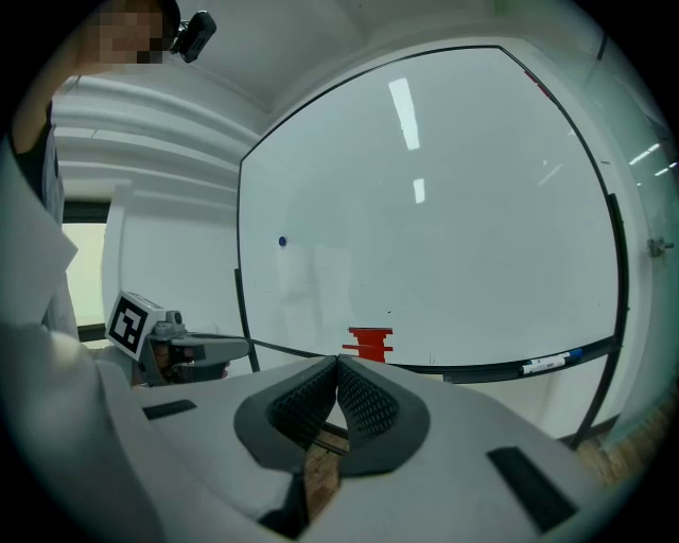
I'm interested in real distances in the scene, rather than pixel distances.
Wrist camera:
measured distance the spot at [357, 265] to the spot at [387, 307]: 0.113 meters.
depth margin the spot at [201, 294] over the spot at [447, 176]: 0.682 meters.
viewer distance to the spot at [387, 307]: 0.326 meters.
estimated depth of the spot at [378, 187]: 0.325 meters.
the spot at [357, 265] depth estimate: 0.359 meters.
